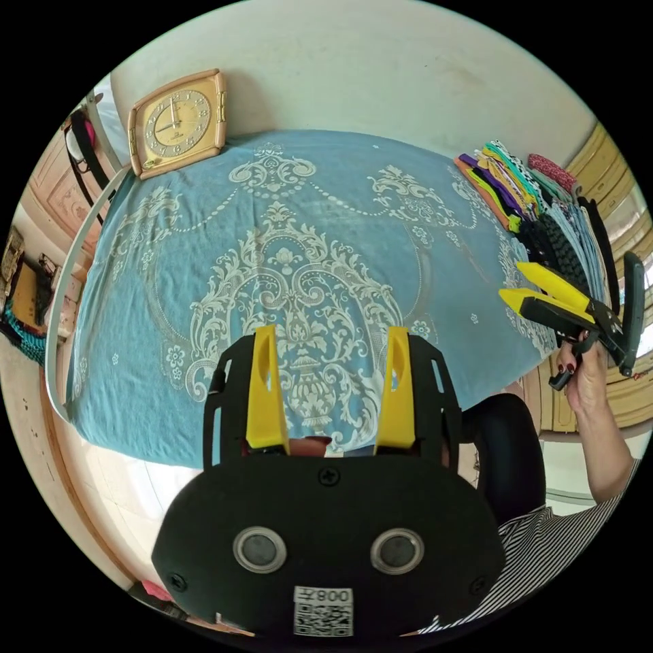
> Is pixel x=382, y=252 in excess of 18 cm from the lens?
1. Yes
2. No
1
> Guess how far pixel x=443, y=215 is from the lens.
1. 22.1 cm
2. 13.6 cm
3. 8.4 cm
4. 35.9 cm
4
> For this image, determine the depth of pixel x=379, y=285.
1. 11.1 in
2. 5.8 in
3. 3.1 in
1
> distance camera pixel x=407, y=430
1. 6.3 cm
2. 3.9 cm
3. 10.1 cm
1
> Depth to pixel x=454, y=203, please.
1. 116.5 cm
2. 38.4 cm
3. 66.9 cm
2
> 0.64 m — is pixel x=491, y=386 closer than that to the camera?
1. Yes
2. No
1
